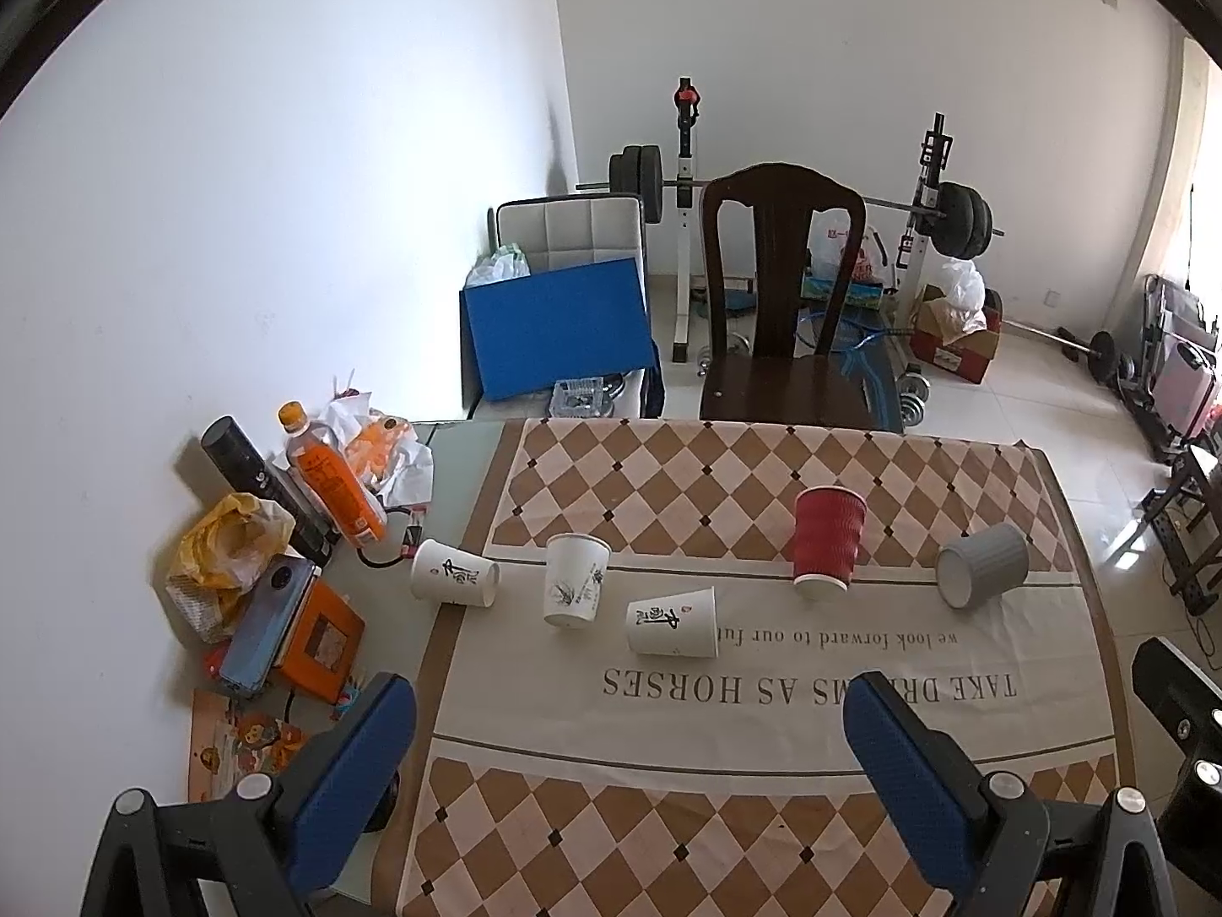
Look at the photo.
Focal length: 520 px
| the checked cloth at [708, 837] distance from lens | 43 centimeters |
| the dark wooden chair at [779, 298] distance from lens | 124 centimeters |
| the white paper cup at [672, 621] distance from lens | 51 centimeters |
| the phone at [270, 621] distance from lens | 45 centimeters |
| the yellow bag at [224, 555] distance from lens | 46 centimeters |
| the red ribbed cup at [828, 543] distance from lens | 54 centimeters |
